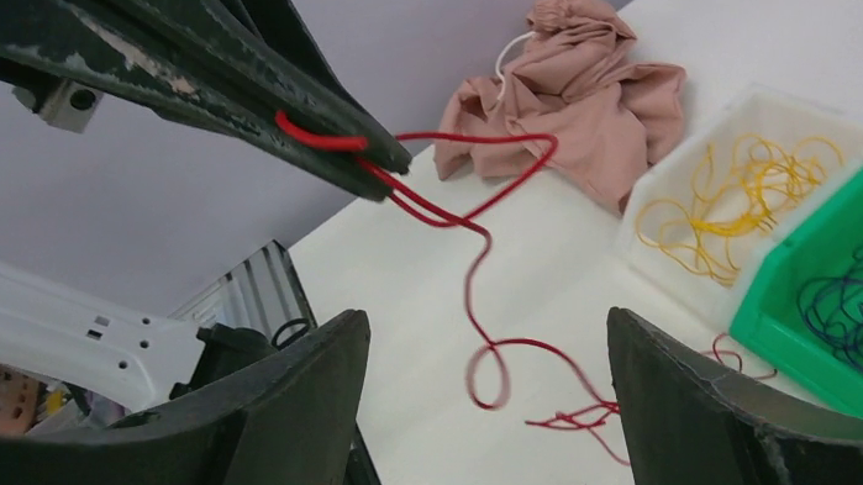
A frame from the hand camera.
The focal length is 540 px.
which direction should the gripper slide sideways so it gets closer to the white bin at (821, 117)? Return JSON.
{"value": "right"}
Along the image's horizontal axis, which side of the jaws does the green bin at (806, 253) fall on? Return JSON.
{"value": "right"}
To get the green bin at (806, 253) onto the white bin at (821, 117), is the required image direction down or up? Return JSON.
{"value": "up"}
